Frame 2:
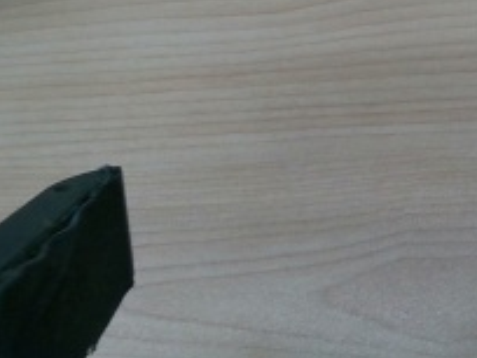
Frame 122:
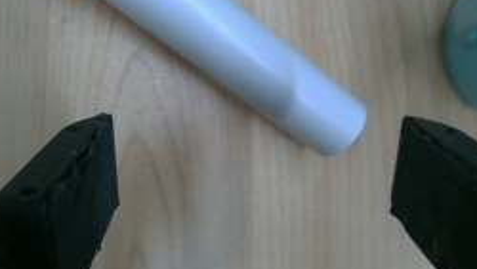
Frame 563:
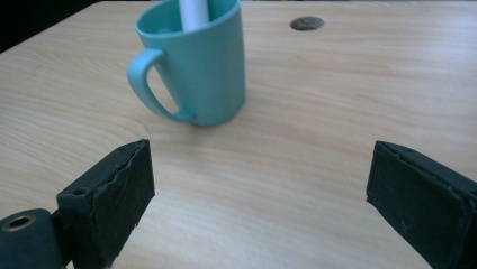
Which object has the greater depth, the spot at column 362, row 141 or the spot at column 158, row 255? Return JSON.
{"estimate": "spot at column 362, row 141"}
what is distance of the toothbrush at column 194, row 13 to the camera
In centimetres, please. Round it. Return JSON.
{"estimate_cm": 21}
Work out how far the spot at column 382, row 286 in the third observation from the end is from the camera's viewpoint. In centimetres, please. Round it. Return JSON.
{"estimate_cm": 13}
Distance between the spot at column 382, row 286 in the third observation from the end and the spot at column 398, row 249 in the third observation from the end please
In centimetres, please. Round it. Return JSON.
{"estimate_cm": 1}
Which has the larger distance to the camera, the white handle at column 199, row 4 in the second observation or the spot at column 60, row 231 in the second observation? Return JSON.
{"estimate": "white handle at column 199, row 4 in the second observation"}
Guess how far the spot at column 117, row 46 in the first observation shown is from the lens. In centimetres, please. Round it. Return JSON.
{"estimate_cm": 20}
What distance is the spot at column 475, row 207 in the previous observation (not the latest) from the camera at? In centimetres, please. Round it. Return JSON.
{"estimate_cm": 7}
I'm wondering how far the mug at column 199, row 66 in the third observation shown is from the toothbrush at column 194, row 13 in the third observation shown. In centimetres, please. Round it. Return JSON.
{"estimate_cm": 6}
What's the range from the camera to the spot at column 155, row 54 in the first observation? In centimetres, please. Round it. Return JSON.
{"estimate_cm": 19}
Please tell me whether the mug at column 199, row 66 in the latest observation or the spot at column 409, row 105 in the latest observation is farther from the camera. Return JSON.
{"estimate": "spot at column 409, row 105 in the latest observation"}
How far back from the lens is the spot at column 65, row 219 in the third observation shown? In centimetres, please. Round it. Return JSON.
{"estimate_cm": 6}
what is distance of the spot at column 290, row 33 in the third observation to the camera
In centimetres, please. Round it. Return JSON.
{"estimate_cm": 35}
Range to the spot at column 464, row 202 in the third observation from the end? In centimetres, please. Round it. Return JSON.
{"estimate_cm": 14}
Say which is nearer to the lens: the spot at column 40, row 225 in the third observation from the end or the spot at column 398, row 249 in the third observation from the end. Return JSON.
{"estimate": "spot at column 40, row 225 in the third observation from the end"}
